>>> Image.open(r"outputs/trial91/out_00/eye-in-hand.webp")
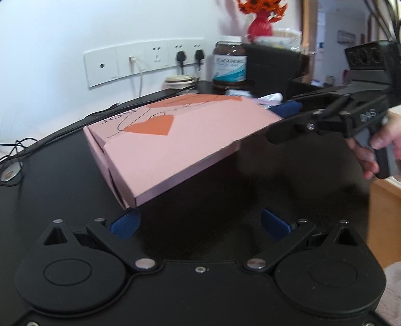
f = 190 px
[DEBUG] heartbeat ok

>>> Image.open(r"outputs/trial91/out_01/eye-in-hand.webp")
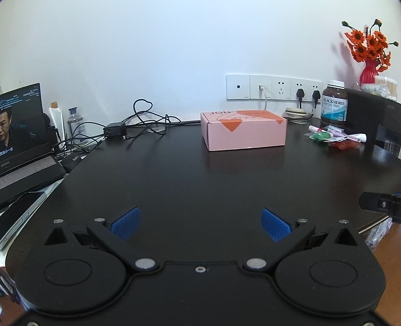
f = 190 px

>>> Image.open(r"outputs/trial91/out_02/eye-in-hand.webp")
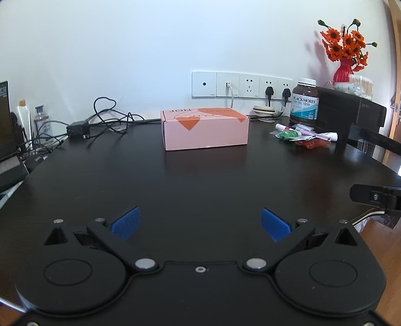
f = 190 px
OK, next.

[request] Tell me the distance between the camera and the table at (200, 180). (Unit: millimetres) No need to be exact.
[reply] Roughly 261mm.
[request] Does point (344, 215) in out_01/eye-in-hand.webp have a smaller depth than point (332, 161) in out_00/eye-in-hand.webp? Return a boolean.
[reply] True
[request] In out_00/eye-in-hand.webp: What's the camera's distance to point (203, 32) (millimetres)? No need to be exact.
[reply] Roughly 569mm.
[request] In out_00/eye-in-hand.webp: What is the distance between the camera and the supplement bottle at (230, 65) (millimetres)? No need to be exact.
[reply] Roughly 471mm.
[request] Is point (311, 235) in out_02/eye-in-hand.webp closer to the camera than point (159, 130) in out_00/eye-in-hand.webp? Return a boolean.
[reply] True
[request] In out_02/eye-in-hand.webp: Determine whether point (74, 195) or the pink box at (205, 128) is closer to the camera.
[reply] Point (74, 195).
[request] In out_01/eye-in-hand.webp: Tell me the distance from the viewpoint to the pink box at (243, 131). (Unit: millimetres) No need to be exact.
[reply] Roughly 367mm.
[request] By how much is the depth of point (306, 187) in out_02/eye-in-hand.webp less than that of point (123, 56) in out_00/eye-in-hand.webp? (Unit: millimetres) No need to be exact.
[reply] 168mm.
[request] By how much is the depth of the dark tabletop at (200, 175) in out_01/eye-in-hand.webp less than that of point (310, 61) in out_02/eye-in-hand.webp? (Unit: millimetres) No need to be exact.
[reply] 363mm.
